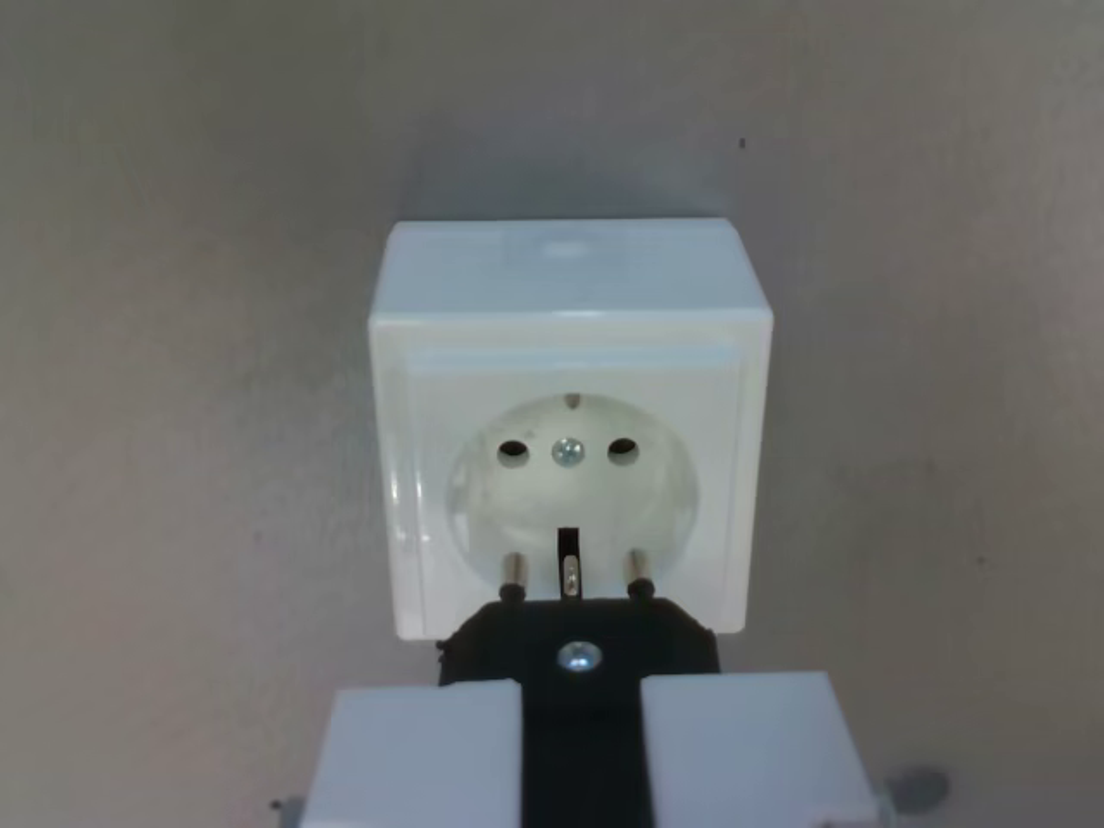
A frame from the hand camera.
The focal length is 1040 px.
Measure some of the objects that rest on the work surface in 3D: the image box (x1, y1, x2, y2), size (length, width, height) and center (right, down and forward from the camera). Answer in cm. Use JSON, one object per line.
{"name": "white power socket", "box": [369, 219, 773, 638], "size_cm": [5.9, 5.8, 5.0], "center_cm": [0.3, -0.1, 18.6]}

